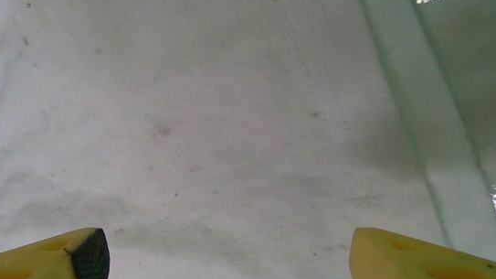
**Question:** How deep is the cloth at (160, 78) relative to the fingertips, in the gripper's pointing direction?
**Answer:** 4.5 centimetres

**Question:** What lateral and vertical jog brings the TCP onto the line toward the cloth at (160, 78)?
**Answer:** left by 2.3 centimetres, up by 2.9 centimetres

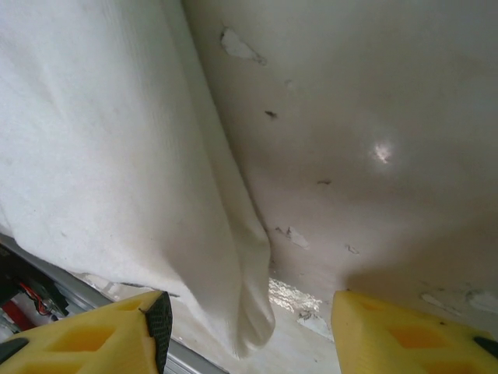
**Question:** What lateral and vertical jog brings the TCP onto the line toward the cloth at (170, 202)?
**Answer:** left by 2.1 centimetres, up by 3.5 centimetres

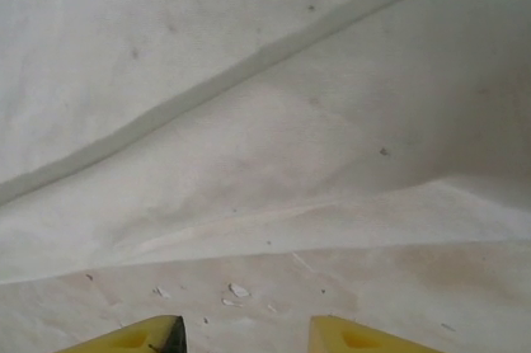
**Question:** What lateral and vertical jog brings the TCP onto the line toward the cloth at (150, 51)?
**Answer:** left by 2.9 centimetres, up by 3.3 centimetres

